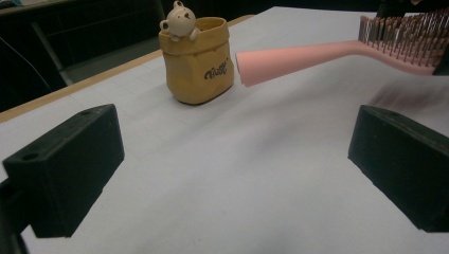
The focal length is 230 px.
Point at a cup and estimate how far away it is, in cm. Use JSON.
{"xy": [196, 60], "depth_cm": 24.0}
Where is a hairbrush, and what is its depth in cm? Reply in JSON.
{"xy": [318, 56], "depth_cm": 19.0}
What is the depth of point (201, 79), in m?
0.251
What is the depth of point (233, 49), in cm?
40.3
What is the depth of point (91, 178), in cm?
7.0
